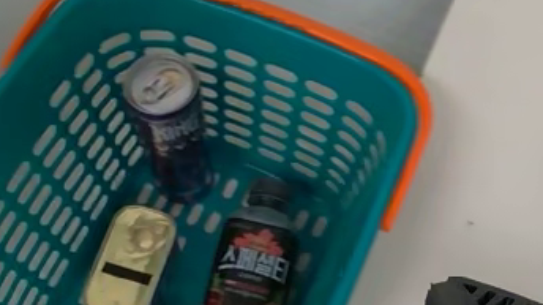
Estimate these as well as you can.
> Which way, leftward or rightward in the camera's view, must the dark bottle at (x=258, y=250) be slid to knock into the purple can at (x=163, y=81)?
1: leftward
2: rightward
1
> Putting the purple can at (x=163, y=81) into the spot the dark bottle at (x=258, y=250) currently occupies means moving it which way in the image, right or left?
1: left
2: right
2
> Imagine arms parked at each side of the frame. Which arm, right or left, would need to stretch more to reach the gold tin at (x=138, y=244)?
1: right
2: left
1
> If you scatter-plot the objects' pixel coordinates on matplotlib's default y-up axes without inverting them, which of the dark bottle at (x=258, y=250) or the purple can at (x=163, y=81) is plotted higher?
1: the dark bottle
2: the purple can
1
